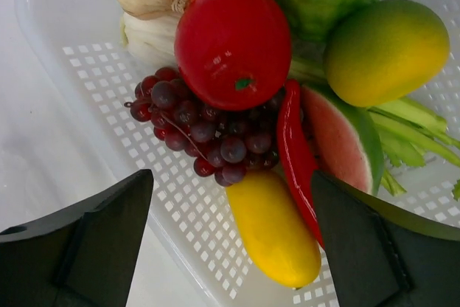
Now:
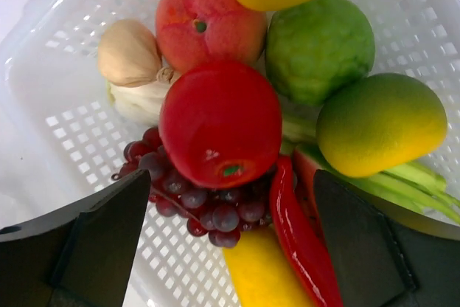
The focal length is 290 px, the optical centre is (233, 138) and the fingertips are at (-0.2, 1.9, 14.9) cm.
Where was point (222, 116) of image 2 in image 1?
[235, 29]
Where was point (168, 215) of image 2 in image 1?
[177, 148]
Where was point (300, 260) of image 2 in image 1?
[302, 190]
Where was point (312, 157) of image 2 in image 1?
[318, 91]
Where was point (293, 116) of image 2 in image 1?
[300, 56]
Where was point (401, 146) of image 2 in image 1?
[405, 58]
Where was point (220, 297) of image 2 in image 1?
[224, 238]
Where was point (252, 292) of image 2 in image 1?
[255, 228]
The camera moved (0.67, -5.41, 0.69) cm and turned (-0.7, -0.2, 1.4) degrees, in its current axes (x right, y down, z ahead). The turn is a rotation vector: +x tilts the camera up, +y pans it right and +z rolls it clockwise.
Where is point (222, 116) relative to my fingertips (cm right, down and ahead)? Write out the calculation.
Same point in image 1: (235, 29)
Lens distortion: small
Without the rotation = (235, 29) rotated by (0.7, 0.2, -1.4) degrees = (233, 25)
Parallax in y = 25 - 116 = -91 px
Pixels from centre = 25 - 138 = -113 px
Depth = (focal length · move down - pixels from centre · move ahead) / parallax = (290 · (-5.41) - (-113) · 0.69) / (-91) = (-1568.9 - (-77.97)) / (-91) = -1490.93 / (-91) = 16.4 cm
Right of the camera = (x - centre x) · depth / focal length = (222 - 233) · 16.4 / 290 = -0.6 cm
Down from the camera = (y - centre y) · depth / focal length = (116 - 138) · 16.4 / 290 = -1.2 cm
Offset = (right, down, depth) - fingertips = (-0.6, -1.2, 16.4) - (-0.2, 1.9, 14.9) = (-0.4, -3.1, 1.5) cm
Between the fingers? no
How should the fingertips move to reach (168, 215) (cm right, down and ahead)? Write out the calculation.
Same point in image 1: (177, 148)
Lens distortion: small
Without the rotation = (177, 148) rotated by (0.7, 0.2, -1.4) degrees = (178, 146)
Parallax in y = 146 - 215 = -69 px
Pixels from centre = 146 - 138 = 8 px
Depth = (focal length · move down - pixels from centre · move ahead) / parallax = (290 · (-5.41) - 8 · 0.69) / (-69) = (-1568.9 - 5.52) / (-69) = -1574.42 / (-69) = 22.8 cm
Right of the camera = (x - centre x) · depth / focal length = (168 - 233) · 22.8 / 290 = -5.1 cm
Down from the camera = (y - centre y) · depth / focal length = (215 - 138) · 22.8 / 290 = 6.1 cm
Offset = (right, down, depth) - fingertips = (-5.1, 6.1, 22.8) - (-0.2, 1.9, 14.9) = (-4.9, 4.2, 7.9) cm
Between the fingers? no
